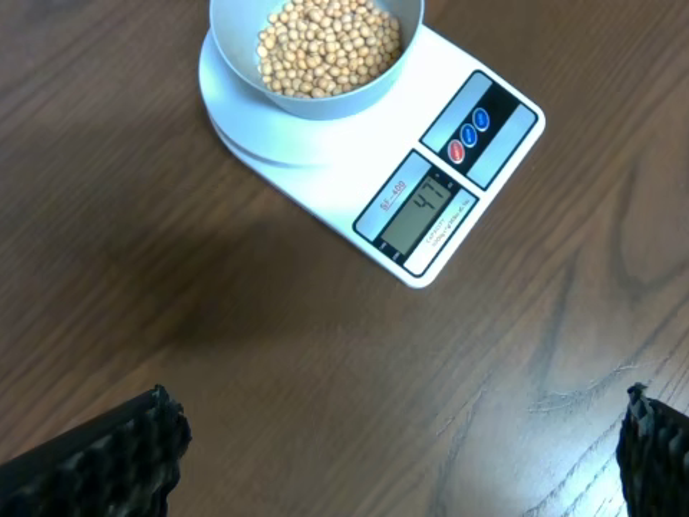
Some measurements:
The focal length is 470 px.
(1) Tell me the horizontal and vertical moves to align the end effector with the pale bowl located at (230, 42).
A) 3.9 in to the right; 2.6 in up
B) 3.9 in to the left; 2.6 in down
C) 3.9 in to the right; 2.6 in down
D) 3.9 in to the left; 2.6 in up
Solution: D
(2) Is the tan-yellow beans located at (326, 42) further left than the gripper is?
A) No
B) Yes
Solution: B
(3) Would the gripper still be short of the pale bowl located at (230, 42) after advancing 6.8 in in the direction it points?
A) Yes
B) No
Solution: A
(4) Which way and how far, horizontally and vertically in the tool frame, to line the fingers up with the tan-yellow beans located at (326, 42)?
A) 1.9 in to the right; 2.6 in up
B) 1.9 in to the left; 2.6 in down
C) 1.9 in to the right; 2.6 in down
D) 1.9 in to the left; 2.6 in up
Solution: D
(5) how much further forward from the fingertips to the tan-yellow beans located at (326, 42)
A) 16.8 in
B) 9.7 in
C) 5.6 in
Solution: B
